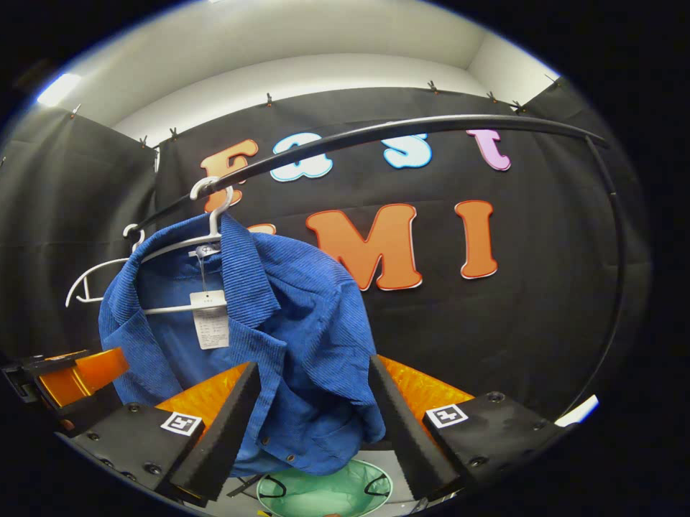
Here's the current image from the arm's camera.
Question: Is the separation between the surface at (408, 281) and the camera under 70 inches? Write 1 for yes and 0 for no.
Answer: 1

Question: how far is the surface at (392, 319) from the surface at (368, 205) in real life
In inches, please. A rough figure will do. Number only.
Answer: 18

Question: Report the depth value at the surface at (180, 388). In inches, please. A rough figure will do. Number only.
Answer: 8

